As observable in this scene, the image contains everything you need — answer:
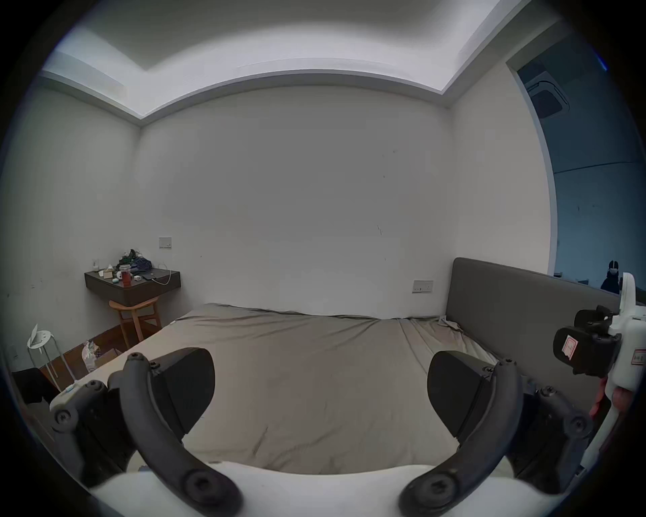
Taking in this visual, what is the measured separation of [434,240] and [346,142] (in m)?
0.985

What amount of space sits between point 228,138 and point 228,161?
0.695 feet

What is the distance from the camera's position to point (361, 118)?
1189mm

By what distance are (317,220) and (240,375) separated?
3.379 feet

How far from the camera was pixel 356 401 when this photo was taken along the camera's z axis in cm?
57.1

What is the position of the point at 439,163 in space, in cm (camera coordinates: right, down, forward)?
(92.9, -76.1, 121.9)

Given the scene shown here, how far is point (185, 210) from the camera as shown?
1293mm

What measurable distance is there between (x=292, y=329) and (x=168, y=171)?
1.737 m

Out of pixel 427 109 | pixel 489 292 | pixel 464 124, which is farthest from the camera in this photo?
pixel 427 109

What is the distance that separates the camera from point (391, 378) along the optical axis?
0.698 metres

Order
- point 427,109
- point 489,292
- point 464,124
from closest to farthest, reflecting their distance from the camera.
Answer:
1. point 489,292
2. point 464,124
3. point 427,109

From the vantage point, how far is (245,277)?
135.3cm

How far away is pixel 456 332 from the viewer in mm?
1065

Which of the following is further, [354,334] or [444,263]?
[444,263]

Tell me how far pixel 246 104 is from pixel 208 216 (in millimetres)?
1002

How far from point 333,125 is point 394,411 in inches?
66.63

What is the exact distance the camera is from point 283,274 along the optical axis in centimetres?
134.5

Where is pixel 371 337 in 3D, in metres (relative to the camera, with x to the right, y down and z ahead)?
(0.295, 0.475, 1.083)

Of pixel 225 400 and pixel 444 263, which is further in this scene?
pixel 444 263

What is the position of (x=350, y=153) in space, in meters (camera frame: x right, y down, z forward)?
(0.192, -0.754, 1.231)

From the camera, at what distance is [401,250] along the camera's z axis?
1312 millimetres

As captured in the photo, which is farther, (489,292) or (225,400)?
(489,292)

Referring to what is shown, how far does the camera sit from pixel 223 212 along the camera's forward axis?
4.245 ft
